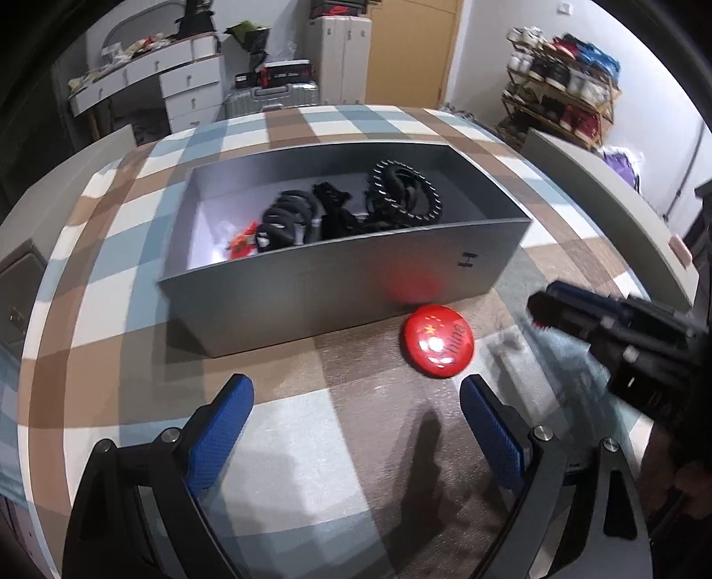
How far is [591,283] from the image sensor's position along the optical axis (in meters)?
0.196

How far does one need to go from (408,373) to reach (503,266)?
0.292ft

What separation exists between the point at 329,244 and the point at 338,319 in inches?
2.02

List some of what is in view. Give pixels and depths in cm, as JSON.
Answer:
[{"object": "red China badge", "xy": [438, 341], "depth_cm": 14.2}]

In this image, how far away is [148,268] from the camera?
0.165 metres

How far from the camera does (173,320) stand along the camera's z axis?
143 millimetres

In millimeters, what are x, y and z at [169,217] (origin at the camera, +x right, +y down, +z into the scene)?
(-171, -80, 200)

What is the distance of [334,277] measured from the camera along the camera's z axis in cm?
11.2

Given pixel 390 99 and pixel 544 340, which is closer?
pixel 544 340

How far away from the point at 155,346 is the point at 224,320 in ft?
0.219

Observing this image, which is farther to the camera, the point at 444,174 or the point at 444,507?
the point at 444,174

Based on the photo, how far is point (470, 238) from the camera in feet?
0.392

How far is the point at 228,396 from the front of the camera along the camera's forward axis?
0.297ft

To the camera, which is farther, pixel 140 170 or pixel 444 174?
pixel 140 170

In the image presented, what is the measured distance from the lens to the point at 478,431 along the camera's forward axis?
0.293 ft

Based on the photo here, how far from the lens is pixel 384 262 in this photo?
0.371 feet

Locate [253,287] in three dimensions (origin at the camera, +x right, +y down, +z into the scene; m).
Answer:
(-0.040, -0.007, 0.103)

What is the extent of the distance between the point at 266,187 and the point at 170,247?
8.9 cm
